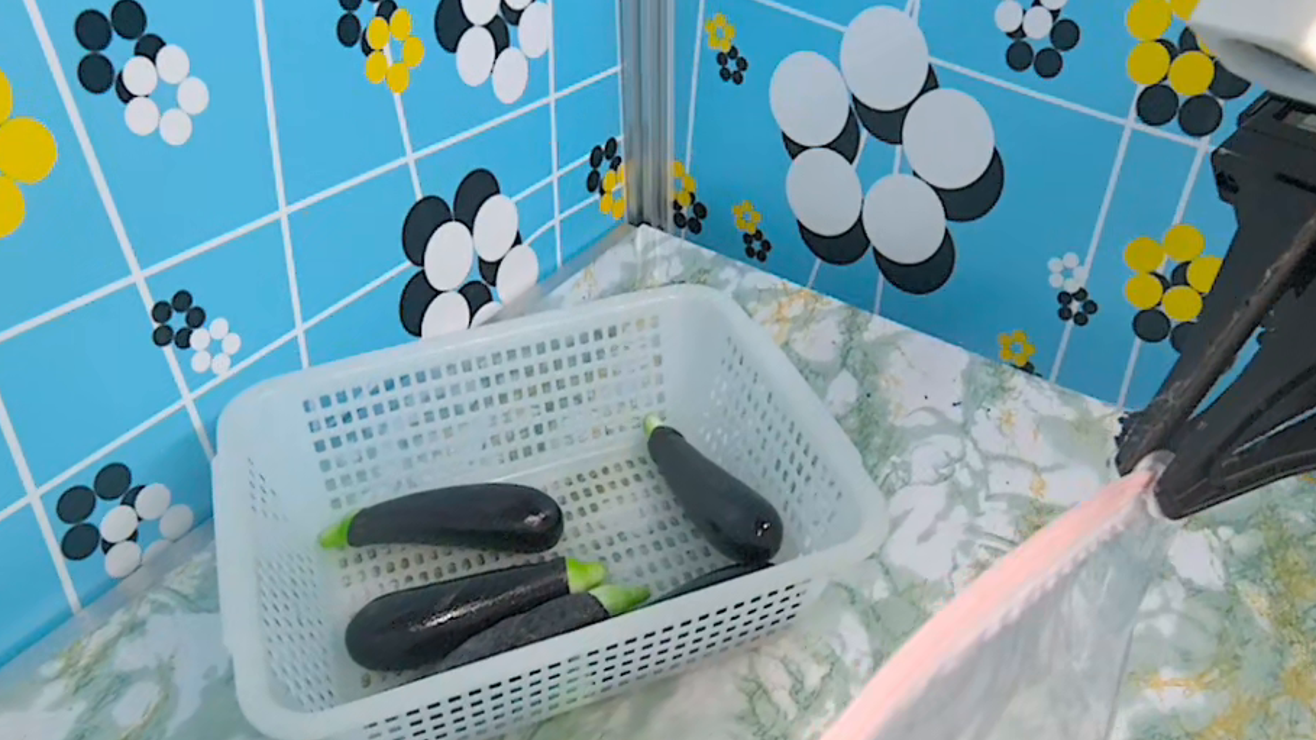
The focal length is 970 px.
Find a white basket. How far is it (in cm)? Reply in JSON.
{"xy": [520, 400], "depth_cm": 69.0}
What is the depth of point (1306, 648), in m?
0.605
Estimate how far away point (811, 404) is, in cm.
60.5
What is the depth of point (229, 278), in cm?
66.4
